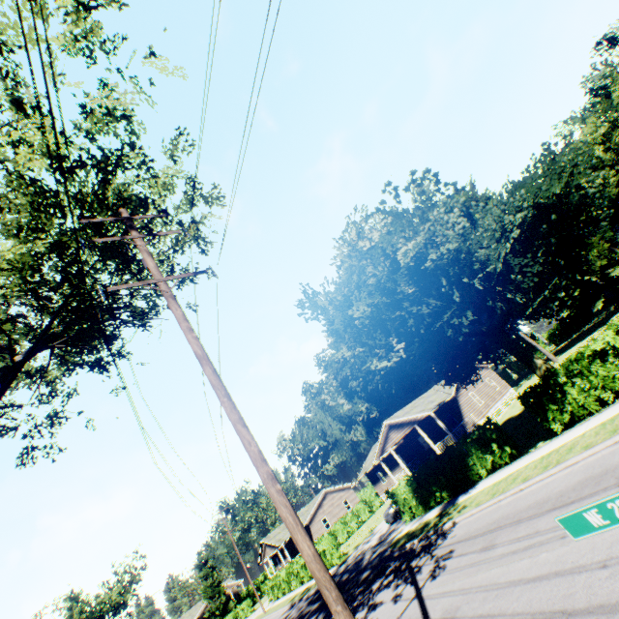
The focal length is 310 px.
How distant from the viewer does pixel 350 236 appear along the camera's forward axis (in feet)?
51.8

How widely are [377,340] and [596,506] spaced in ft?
39.1

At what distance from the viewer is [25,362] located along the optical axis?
890 cm

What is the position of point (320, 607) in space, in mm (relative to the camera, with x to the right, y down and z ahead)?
(658, 17654, 18312)

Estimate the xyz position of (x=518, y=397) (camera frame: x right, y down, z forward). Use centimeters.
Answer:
(983, 411, 1452)

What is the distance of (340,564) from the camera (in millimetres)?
26125

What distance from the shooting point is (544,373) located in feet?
49.0

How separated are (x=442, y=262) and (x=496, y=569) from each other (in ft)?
33.0

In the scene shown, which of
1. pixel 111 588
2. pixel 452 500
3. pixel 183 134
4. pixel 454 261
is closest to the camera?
pixel 183 134

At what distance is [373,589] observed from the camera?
14.1 m

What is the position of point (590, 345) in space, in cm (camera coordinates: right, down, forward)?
(1167, 151, 1286)

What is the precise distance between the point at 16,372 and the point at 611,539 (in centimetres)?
1468

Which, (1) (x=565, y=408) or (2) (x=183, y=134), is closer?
(2) (x=183, y=134)

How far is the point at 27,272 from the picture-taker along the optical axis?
11727mm

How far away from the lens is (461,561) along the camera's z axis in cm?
997

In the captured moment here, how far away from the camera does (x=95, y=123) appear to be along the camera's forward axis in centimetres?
812

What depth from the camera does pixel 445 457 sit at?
58.4 feet

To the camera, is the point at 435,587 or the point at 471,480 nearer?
the point at 435,587

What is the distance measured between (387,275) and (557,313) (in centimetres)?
753

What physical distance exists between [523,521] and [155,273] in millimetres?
12376

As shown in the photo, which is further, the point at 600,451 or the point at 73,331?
the point at 73,331

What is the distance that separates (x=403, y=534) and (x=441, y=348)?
1141 centimetres

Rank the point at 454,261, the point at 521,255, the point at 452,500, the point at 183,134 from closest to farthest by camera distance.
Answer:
1. the point at 183,134
2. the point at 454,261
3. the point at 521,255
4. the point at 452,500
